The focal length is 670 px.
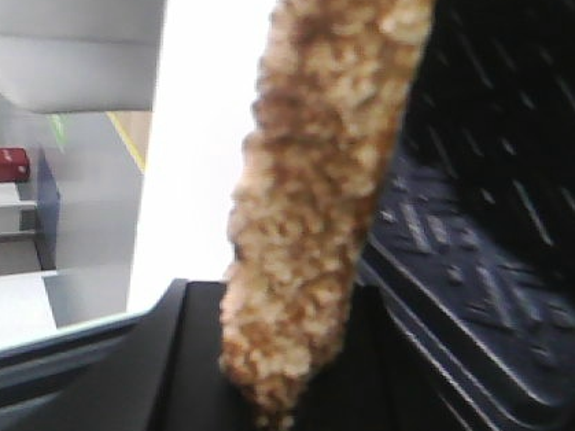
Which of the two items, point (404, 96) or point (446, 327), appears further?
point (446, 327)

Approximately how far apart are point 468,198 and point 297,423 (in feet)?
0.330

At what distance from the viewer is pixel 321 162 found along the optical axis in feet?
0.256

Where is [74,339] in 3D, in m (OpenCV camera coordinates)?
(-0.065, 0.038, 0.209)

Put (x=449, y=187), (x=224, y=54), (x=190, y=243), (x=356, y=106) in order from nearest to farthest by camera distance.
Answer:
(x=356, y=106) < (x=449, y=187) < (x=224, y=54) < (x=190, y=243)

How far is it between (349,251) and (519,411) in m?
0.095

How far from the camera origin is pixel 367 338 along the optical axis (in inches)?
3.90

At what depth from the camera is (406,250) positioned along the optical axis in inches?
7.56

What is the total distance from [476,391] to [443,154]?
2.35 inches

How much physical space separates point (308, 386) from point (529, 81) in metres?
0.096

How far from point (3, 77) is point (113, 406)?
3.841ft

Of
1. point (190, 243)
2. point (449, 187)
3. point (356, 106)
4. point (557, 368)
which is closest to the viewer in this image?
point (356, 106)

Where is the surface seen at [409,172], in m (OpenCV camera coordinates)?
(0.034, -0.012, 0.190)

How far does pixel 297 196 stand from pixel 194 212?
40.8cm

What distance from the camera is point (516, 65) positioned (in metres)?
0.154

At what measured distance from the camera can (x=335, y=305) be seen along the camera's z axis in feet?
0.282

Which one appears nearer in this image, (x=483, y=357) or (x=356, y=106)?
(x=356, y=106)

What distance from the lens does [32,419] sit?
77 mm

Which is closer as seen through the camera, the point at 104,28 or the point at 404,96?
the point at 404,96

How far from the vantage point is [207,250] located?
0.461 m

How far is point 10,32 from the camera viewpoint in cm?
114.5

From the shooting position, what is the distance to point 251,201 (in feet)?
0.266

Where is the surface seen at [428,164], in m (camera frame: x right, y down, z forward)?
(0.038, -0.014, 0.183)
